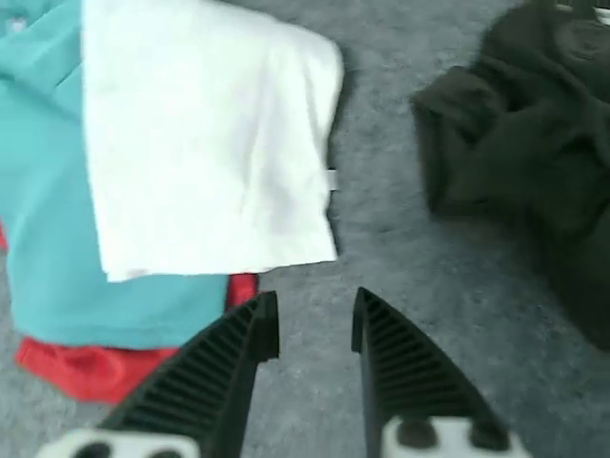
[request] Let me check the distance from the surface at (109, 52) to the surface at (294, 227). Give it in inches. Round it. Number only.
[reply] 5
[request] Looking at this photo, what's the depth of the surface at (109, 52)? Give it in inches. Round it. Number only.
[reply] 9
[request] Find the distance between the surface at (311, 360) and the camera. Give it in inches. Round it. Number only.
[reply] 11
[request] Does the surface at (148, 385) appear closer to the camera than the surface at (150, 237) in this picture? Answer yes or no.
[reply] yes
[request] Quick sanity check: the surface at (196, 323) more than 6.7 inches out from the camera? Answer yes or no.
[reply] yes
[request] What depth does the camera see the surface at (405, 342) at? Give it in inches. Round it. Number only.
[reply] 4
